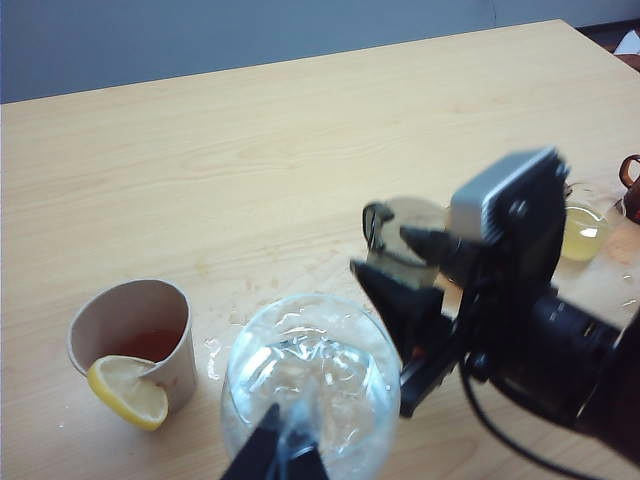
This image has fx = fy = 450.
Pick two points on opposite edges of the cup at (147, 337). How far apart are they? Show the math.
Actual span: about 7.9 cm
Edges: (81, 309), (193, 357)
Span in pixels = sqrt((193 - 81)^2 + (357 - 309)^2) = 122 px
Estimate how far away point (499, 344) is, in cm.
25.2
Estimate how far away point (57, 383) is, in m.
0.361
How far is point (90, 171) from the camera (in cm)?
51.7
